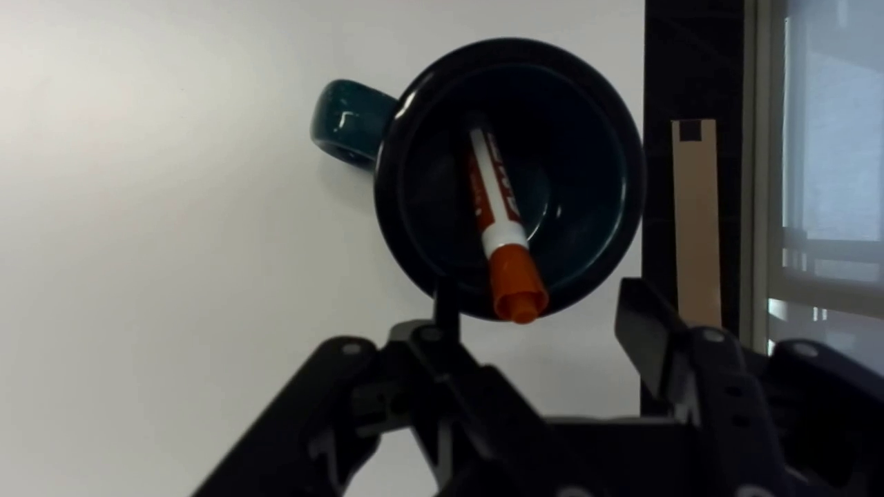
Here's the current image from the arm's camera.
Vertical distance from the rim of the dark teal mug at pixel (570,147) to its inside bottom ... 7.2 cm
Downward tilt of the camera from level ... 82°
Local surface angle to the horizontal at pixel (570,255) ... 75°
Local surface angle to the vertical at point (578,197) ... 11°
